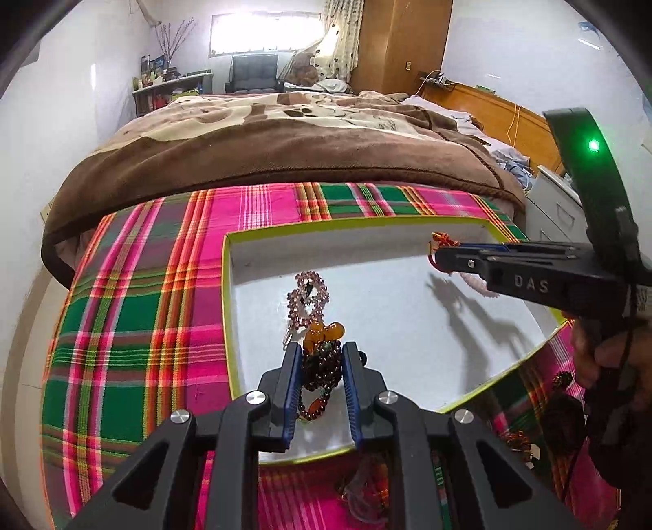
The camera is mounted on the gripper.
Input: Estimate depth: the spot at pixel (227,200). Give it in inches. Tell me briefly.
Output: The distance between the lens and the spot at pixel (227,200) is 10.0 inches.
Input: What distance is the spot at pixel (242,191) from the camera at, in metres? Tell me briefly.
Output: The depth of the spot at pixel (242,191) is 0.268 metres.
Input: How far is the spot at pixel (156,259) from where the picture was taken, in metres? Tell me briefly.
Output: The camera sees the spot at pixel (156,259) at a depth of 0.190 metres.
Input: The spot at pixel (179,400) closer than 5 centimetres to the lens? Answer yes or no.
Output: No.
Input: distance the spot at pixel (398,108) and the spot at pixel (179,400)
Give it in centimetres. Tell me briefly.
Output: Going straight from the spot at pixel (398,108) to the spot at pixel (179,400) covers 144.1 centimetres.
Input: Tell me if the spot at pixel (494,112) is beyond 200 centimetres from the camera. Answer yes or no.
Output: No.
